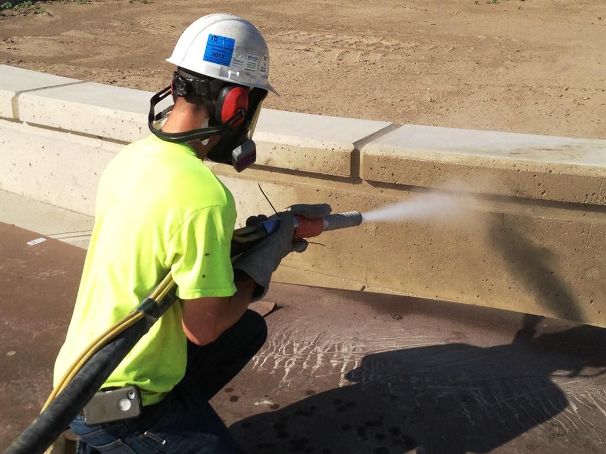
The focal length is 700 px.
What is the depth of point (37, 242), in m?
4.90
